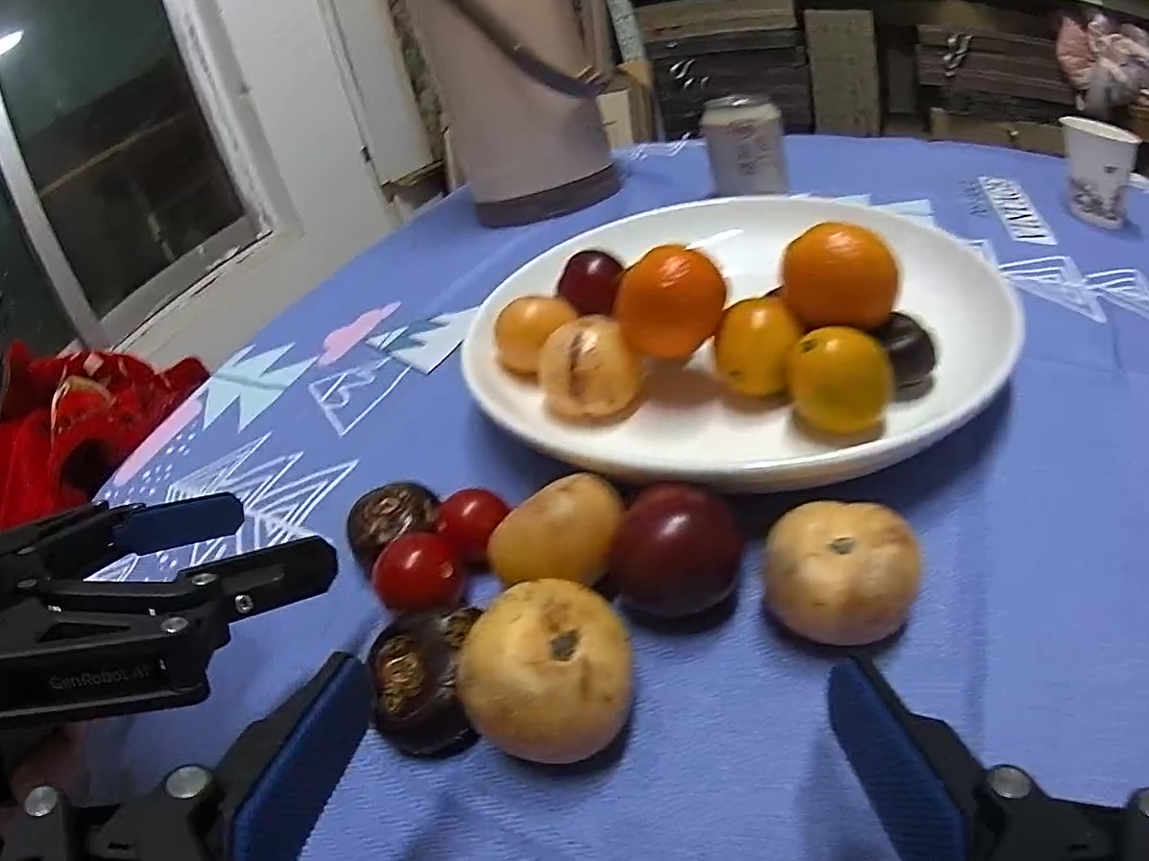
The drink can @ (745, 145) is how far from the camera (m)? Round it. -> 0.39m
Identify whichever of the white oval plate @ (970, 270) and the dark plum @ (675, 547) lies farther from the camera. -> The white oval plate
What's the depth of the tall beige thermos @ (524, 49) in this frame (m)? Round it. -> 0.40m
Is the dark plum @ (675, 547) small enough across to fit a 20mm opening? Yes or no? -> No
